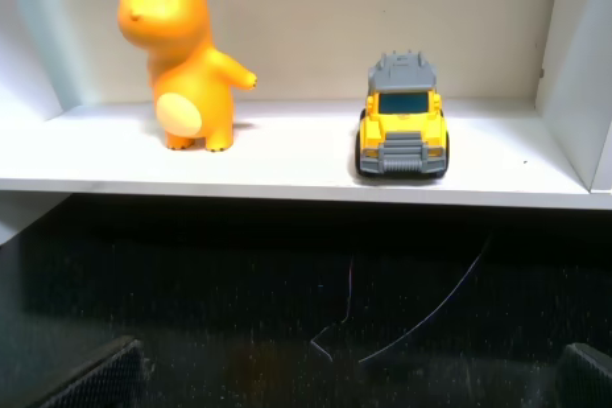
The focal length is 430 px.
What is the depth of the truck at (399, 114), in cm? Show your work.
Real size ≈ 5.3 cm
Edges: (361, 113), (443, 116)
Apparent size = √((443 − 361)² + (116 − 113)²) = 82 px
Depth = focal length × real size / apparent size = 430 × 5.3 / 82 = 27.8 cm
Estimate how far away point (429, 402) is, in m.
0.256
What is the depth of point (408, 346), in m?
0.292
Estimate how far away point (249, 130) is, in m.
0.403
